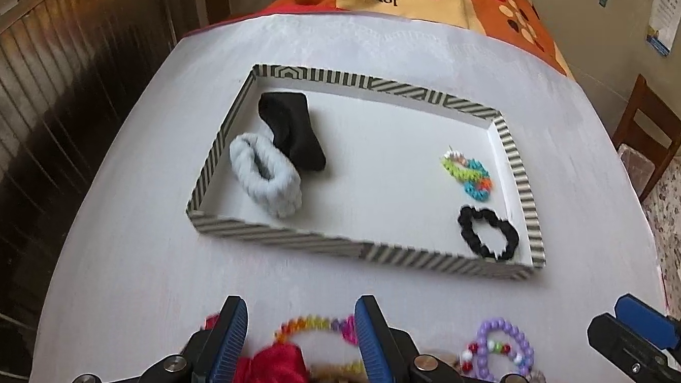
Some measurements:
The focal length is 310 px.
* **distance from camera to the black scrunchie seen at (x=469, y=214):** 277 millimeters.
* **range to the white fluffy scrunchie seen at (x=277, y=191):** 243 millimeters.
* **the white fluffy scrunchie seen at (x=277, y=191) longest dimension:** 86 millimeters.
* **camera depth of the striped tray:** 246 millimeters.
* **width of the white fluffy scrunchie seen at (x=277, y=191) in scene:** 44 millimeters.
